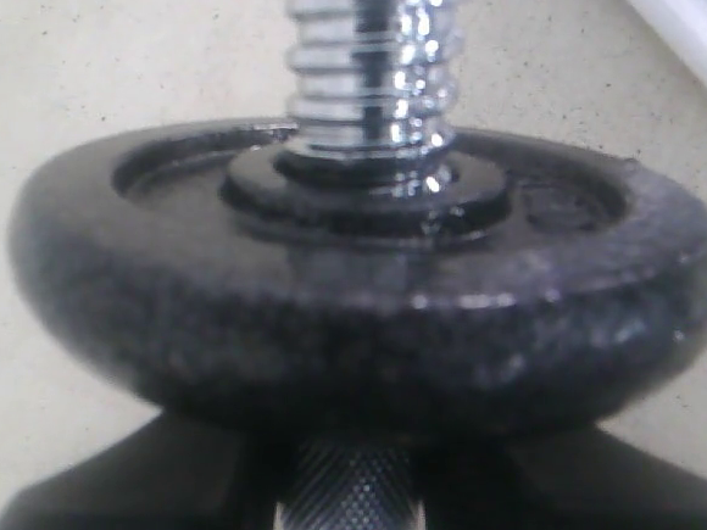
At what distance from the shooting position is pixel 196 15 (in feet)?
0.682

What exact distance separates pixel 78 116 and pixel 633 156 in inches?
7.37

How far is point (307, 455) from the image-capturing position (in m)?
0.088

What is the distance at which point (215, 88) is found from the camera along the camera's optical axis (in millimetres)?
207

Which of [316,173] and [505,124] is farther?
[505,124]

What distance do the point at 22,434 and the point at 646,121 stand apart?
23.2 cm

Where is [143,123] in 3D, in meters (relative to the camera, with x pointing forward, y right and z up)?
(0.212, -0.075, 0.050)

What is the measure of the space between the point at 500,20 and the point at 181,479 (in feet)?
0.542

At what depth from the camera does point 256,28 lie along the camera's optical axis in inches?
8.02

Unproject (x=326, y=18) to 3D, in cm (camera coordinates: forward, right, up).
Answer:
(8.6, -0.4, 3.6)

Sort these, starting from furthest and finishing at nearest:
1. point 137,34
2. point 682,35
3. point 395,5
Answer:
1. point 137,34
2. point 682,35
3. point 395,5

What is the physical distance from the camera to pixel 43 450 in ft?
0.717

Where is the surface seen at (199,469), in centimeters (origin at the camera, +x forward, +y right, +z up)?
(6.4, -1.6, -2.1)

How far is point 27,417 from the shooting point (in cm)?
22.0

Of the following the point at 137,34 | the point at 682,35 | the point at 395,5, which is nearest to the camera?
the point at 395,5

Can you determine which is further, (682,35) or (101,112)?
(101,112)

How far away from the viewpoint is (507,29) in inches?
7.11

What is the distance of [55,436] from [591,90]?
21.3 cm

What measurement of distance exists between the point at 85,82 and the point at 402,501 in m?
0.192

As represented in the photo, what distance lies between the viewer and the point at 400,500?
0.091 m

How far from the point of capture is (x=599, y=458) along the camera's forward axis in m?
0.068

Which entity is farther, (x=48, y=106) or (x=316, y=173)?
(x=48, y=106)
